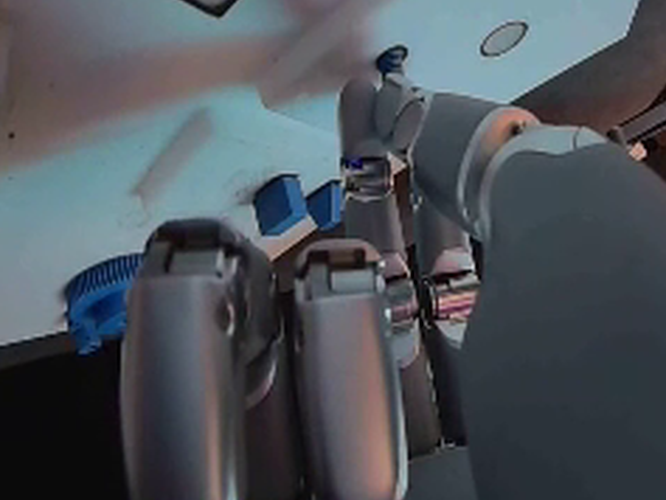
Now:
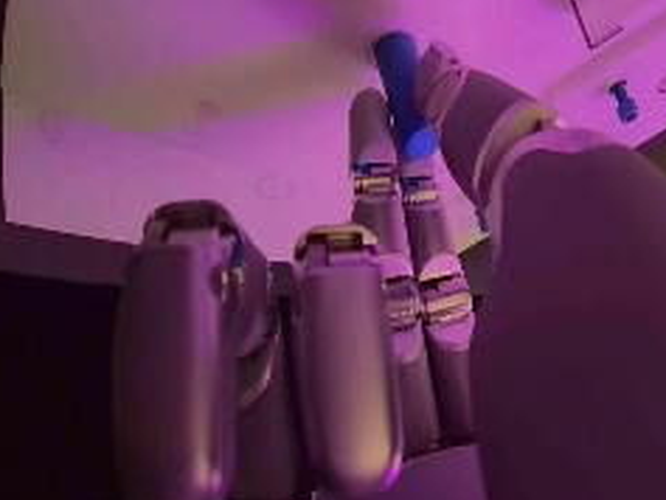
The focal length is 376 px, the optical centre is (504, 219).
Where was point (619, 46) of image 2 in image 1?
out of view
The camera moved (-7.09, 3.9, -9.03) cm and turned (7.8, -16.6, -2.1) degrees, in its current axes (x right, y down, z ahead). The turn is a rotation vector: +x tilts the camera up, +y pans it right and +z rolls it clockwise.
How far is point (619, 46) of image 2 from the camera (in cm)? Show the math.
In image 1: out of view, so can't triangulate
Depth: about 19.8 cm
